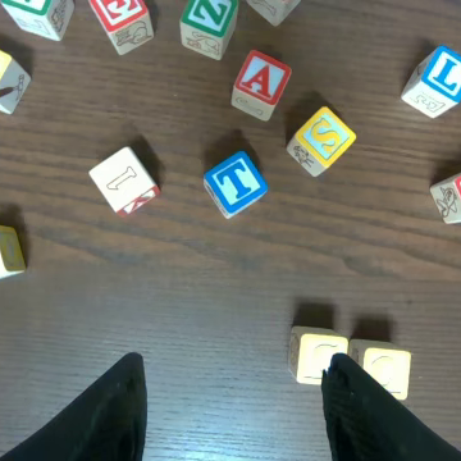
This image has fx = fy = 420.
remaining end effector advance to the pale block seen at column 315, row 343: 0.13 m
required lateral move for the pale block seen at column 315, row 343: right
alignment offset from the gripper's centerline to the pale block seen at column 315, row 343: right 0.05 m / down 0.10 m
